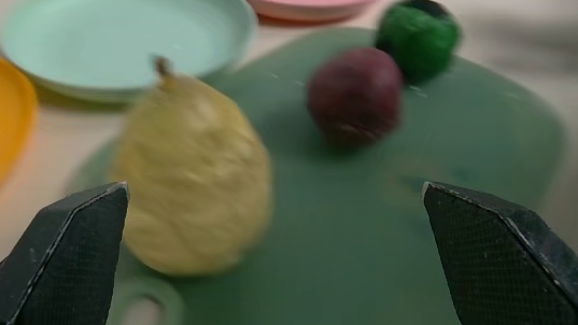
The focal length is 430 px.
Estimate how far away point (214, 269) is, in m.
0.178
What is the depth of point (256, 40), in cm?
36.0
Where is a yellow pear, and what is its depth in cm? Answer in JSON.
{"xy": [193, 164], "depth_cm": 15.2}
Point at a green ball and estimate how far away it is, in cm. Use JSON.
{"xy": [418, 31], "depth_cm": 28.4}
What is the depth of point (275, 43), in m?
0.356
